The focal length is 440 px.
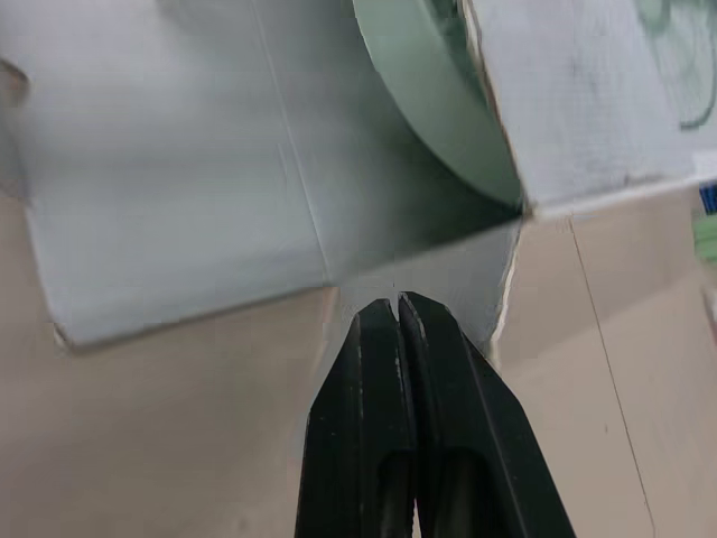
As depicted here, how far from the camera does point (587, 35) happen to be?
4.57 inches

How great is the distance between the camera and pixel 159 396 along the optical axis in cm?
12.8

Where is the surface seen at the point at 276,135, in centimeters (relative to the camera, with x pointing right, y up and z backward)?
(-3.2, 5.0, -16.4)

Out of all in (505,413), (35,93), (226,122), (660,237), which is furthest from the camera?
(660,237)

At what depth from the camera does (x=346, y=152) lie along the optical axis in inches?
7.03

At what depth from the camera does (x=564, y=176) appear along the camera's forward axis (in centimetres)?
10.0

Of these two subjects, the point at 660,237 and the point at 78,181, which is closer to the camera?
the point at 78,181

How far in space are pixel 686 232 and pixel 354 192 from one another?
296 millimetres

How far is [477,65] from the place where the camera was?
0.308ft

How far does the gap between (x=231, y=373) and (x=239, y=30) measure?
12.5 cm

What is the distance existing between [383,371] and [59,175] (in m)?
0.115

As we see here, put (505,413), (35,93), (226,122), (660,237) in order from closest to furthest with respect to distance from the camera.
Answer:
(505,413)
(35,93)
(226,122)
(660,237)

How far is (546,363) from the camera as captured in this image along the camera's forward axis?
219mm

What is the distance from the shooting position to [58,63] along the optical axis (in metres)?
0.131

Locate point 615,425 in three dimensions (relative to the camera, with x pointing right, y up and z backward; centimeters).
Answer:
(14.0, -8.6, -24.0)

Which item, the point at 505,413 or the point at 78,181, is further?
the point at 78,181

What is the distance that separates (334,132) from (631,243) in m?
0.220

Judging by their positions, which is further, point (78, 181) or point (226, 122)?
point (226, 122)

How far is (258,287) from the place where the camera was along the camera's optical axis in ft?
0.493

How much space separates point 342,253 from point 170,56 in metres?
0.090

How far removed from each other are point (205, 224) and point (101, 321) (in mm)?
42

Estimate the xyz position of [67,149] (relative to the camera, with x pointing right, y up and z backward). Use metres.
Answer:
(-0.086, 0.035, -0.128)

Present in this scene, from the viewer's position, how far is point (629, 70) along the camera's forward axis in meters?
0.124
